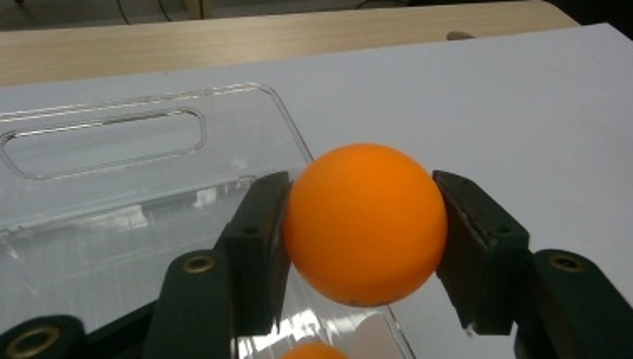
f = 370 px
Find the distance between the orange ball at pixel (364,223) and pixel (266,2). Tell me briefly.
The distance of the orange ball at pixel (364,223) from pixel (266,2) is about 72.4in.
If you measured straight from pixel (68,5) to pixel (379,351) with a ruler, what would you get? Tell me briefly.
The 3D distance between pixel (68,5) and pixel (379,351) comes to 65.6in.
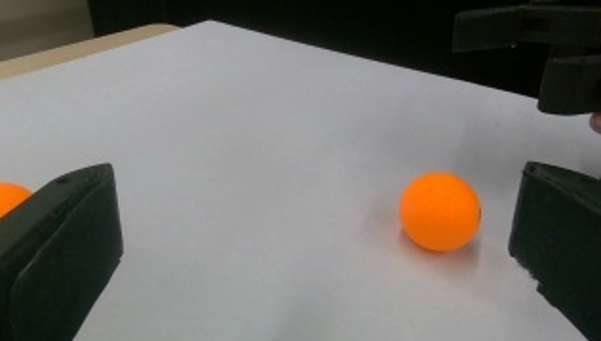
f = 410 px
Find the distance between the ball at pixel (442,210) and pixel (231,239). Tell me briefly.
The distance of the ball at pixel (442,210) from pixel (231,239) is about 4.2in.
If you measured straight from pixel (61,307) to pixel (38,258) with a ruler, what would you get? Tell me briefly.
The 3D distance between pixel (61,307) and pixel (38,258) comes to 0.5in.
